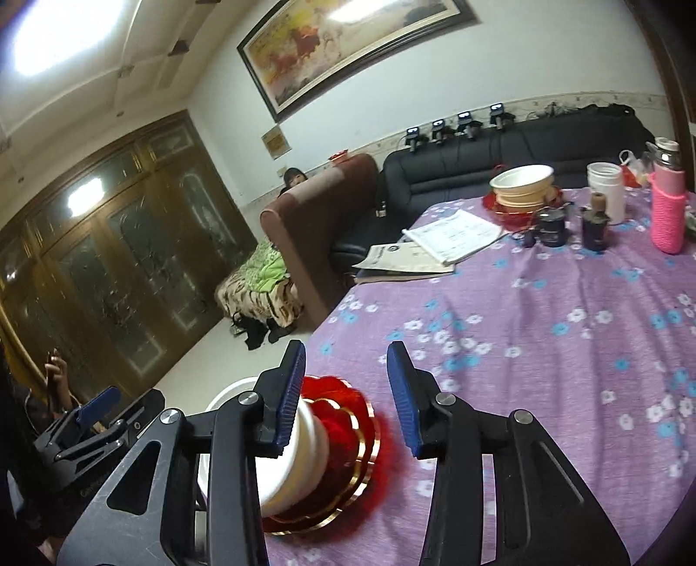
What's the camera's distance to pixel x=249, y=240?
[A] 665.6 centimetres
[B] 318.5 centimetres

[B]

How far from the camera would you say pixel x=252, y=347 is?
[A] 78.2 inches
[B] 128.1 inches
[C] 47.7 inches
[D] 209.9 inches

[A]

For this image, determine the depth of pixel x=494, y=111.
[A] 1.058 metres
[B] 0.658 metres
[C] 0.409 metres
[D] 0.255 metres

[A]

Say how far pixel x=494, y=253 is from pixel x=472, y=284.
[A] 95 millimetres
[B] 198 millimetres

[A]

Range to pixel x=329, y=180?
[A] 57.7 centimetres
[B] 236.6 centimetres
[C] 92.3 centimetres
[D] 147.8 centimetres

[D]

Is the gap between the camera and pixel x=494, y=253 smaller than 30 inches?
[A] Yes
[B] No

[A]

